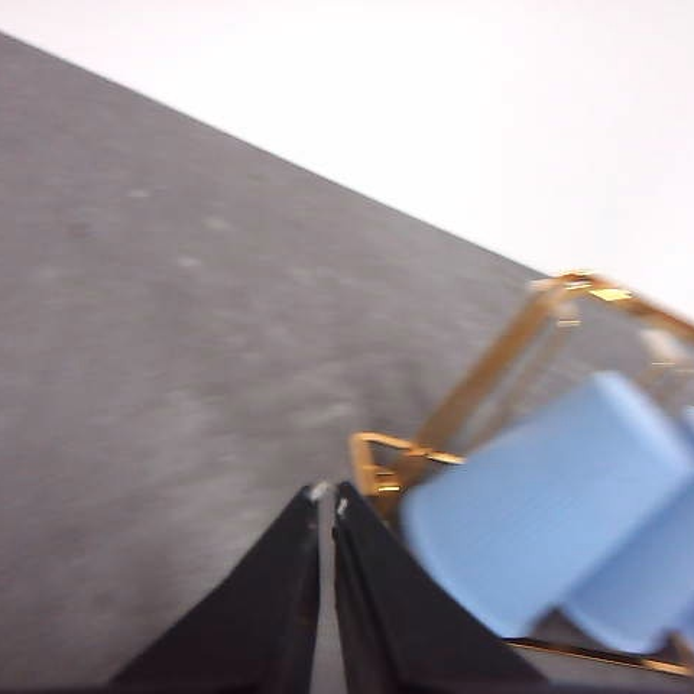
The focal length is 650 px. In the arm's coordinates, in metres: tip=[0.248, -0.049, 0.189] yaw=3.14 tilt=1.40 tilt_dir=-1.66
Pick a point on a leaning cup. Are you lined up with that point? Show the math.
Leaning cup: pixel (540, 502)
Spot straight below the gripper: below the picture
Gap right in the picture ~ 0.131 m
Gap up in the picture ~ 0.114 m
Picture right, in the arm's axes = (cos(yaw), sin(yaw)) = (cos(3.14), sin(3.14)) = (-1.000, 0.002)
Picture up, in the arm's axes = (-sin(yaw), cos(yaw)) = (-0.002, -1.000)
Move = gap right * picture right + gap up * picture up = 0.131 * (-1.000, 0.002) + 0.114 * (-0.002, -1.000) = (-0.131, -0.114) m
Goal = tip + move = (0.248, -0.049) + (-0.131, -0.114) = (0.117, -0.163) m
Distance to move = sqrt((-0.131)**2 + (-0.114)**2) = 0.174 m
Lined up (within 0.02 m)? 0.174 >= 0.02, so no
